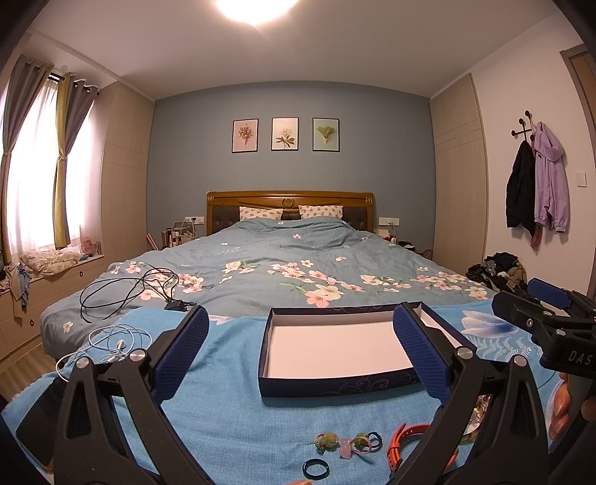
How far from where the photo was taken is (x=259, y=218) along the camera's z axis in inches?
85.79

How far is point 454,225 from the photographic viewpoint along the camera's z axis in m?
2.069

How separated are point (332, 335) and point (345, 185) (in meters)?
2.224

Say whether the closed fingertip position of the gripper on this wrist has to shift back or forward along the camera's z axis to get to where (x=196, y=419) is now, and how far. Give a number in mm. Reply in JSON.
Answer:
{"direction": "forward", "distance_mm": 34}

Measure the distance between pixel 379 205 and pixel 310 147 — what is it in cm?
99.5

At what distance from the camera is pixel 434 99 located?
2100 millimetres

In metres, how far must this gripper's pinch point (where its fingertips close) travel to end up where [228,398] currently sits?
0.184

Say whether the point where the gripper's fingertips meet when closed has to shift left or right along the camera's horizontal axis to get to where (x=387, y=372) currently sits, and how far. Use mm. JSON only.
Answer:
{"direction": "right", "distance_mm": 99}

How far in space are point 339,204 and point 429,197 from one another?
1160 millimetres

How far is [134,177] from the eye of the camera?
6.997 feet

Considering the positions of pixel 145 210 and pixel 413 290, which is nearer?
pixel 413 290

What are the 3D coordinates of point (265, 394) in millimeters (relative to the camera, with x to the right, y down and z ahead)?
(-41, 176, 218)

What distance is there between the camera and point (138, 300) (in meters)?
0.603

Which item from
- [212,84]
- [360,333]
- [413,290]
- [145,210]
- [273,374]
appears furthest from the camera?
[145,210]

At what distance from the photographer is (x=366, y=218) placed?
2361 mm

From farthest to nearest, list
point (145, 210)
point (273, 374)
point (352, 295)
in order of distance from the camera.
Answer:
1. point (145, 210)
2. point (352, 295)
3. point (273, 374)

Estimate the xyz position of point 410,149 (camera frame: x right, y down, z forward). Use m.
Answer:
(1.293, -1.073, 2.339)

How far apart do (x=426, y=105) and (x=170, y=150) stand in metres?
3.283

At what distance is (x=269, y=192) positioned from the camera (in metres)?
2.374

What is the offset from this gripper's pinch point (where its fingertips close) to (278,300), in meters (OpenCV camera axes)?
(-0.060, 0.127, 0.484)

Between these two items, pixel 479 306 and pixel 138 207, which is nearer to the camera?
pixel 479 306

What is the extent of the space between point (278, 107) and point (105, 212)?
7.231ft

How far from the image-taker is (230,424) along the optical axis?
0.169 m

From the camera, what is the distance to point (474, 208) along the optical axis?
173.4 cm

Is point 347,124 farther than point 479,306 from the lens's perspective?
Yes

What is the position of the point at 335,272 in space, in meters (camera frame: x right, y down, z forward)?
(0.156, 0.141, 1.011)

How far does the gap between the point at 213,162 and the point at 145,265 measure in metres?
1.758
